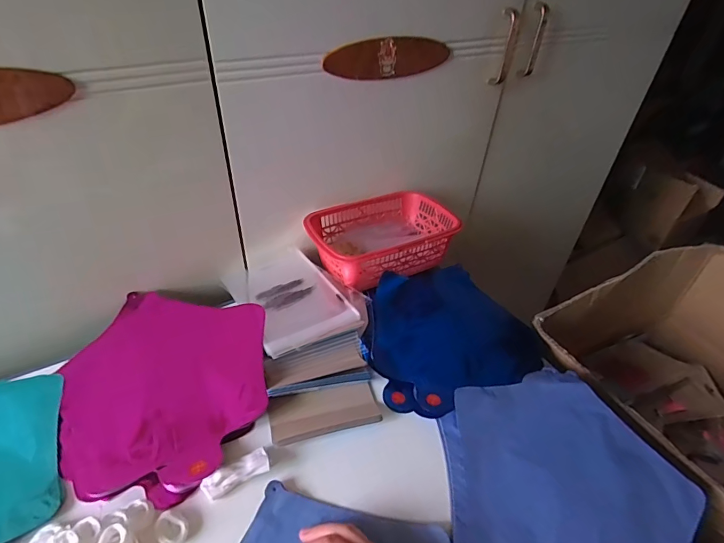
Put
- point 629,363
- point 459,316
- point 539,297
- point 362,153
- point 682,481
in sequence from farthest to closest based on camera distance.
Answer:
point 539,297
point 629,363
point 362,153
point 459,316
point 682,481

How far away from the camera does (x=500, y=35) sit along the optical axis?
2.046ft

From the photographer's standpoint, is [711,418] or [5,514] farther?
[711,418]

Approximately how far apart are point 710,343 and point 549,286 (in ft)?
1.435

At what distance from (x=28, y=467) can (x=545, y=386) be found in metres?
0.545

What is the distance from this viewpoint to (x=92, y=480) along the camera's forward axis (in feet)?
1.256

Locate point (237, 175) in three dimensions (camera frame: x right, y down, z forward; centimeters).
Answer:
(-21.2, -16.4, 70.1)

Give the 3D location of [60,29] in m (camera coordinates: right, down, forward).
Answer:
(-0.642, -0.516, 0.880)

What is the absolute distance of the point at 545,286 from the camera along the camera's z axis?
1273 mm

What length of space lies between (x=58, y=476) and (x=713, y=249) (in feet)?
3.515

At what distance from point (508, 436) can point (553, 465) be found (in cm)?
5.0

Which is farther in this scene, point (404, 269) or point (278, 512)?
point (404, 269)

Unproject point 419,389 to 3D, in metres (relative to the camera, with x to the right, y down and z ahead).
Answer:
(0.065, 0.135, 0.470)

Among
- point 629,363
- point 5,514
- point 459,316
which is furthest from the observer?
point 629,363

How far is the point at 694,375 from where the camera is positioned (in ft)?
2.760

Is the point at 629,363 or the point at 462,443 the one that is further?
the point at 629,363

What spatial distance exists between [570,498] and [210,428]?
36.4cm

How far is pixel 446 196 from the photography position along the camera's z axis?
2.657ft

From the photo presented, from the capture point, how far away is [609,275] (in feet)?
3.232

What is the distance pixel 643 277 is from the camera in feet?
2.690

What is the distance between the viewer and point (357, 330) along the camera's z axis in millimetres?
524

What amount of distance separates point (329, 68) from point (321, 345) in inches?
13.55

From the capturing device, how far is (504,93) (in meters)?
0.718
